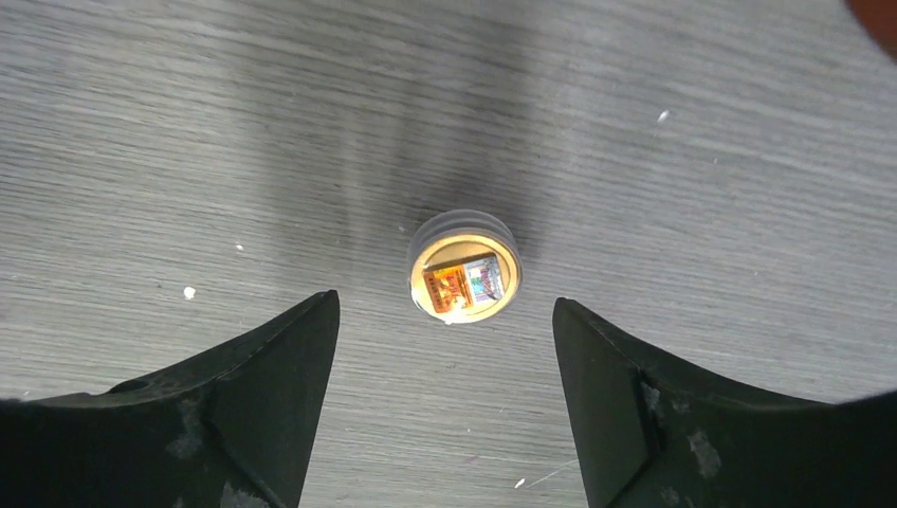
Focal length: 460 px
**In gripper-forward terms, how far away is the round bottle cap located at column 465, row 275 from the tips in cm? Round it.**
1

